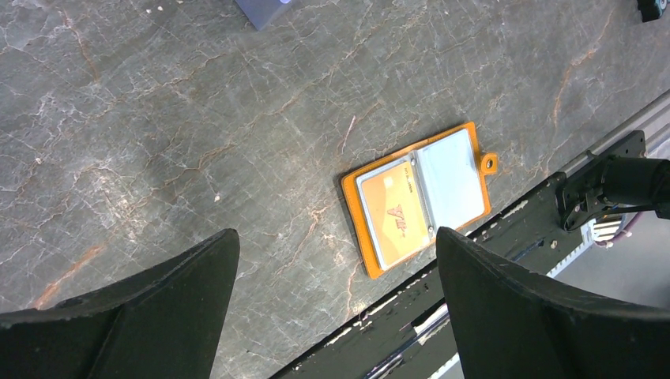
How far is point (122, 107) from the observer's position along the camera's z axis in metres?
0.221

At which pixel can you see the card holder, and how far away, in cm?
(414,199), 32.3 cm

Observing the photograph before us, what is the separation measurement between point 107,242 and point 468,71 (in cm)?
34.7

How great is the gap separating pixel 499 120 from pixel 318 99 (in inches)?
8.47

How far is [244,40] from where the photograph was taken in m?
0.248

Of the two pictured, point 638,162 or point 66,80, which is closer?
point 66,80

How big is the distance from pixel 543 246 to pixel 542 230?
0.067 feet

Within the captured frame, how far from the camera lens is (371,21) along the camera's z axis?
0.291 meters

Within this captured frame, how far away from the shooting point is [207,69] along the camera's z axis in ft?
0.788

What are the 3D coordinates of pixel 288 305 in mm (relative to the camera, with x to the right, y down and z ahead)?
(-44, 99, 293)

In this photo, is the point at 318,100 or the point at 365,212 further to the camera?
the point at 365,212

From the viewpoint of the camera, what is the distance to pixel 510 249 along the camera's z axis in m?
0.411

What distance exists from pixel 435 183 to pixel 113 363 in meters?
0.303

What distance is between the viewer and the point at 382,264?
31.7 cm

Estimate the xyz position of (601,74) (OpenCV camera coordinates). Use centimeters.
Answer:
(34.5, -15.3, 44.6)

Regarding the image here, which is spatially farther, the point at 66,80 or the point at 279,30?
the point at 279,30

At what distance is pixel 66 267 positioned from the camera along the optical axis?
0.721ft

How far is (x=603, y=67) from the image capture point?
445 mm
